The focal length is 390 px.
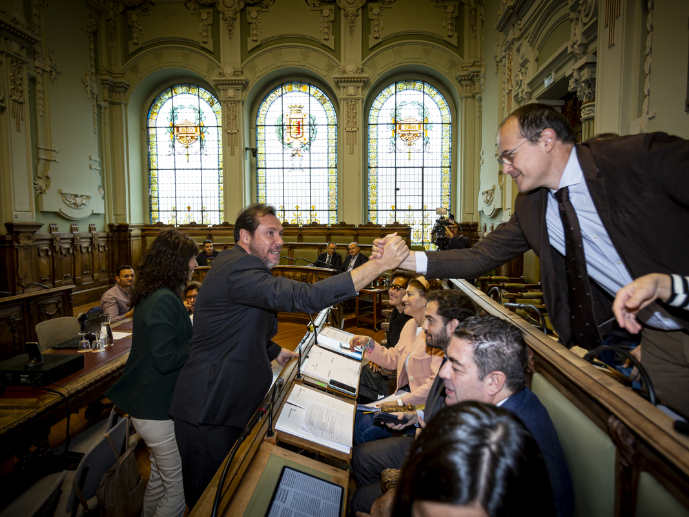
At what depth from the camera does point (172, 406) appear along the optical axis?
5.95ft

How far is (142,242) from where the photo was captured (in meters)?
10.9

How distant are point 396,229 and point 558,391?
8.63 meters

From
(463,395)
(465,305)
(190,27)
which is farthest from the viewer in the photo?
(190,27)

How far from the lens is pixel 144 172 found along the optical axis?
1136 cm

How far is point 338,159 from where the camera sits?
10454 mm

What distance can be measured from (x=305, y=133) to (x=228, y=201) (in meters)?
2.85

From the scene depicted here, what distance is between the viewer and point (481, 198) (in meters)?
8.84

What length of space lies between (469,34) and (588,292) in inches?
396

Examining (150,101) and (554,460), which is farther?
(150,101)

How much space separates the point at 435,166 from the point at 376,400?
8.88m

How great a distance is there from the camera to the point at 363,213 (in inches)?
422

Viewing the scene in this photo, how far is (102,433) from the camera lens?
2.52 meters

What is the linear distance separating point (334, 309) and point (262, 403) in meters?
4.64

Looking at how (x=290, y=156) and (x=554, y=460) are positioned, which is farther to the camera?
(x=290, y=156)

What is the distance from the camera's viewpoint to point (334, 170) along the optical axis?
10.8 m

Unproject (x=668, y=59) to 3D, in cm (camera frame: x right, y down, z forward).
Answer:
(263, -162, 306)

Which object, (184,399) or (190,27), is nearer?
(184,399)

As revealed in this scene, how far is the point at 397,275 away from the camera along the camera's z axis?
387cm

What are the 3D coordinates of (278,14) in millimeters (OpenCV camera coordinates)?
(-1661, -6215, 10027)

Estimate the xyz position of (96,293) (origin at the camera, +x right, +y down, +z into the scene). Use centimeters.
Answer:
(-580, 83, 942)

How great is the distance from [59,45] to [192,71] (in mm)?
2774

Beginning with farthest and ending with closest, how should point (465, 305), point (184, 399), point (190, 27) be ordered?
point (190, 27)
point (465, 305)
point (184, 399)
